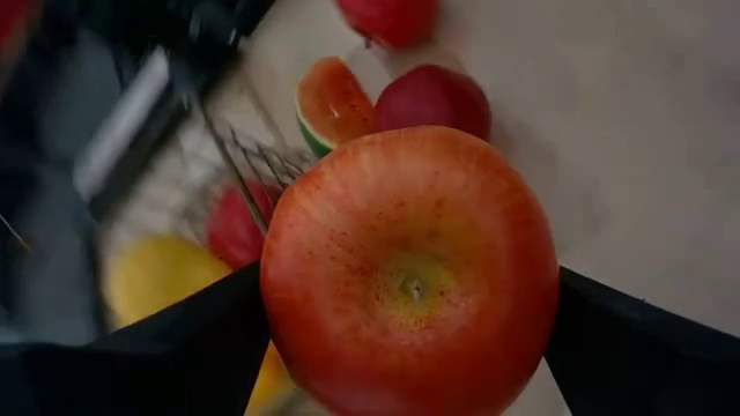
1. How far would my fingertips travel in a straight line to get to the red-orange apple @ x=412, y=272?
30 mm
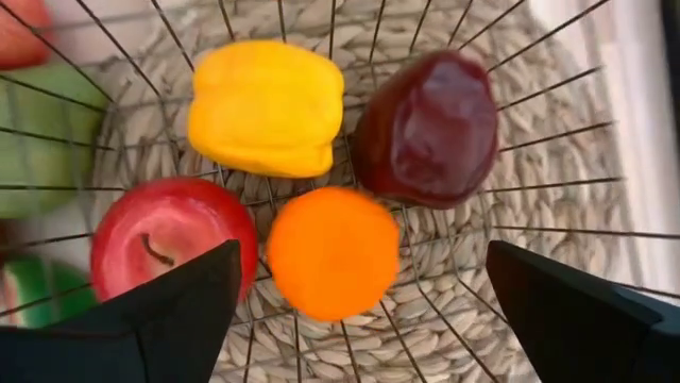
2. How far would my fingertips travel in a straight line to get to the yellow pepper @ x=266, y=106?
90 mm
